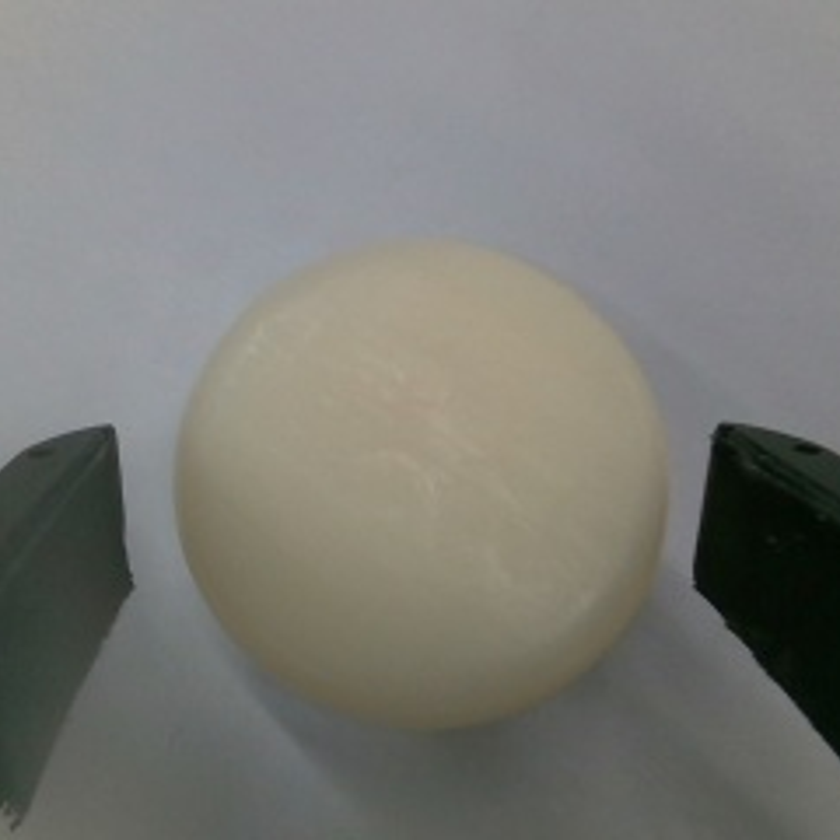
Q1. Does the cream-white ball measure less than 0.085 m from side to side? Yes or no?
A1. yes

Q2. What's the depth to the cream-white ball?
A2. approximately 0.098 m

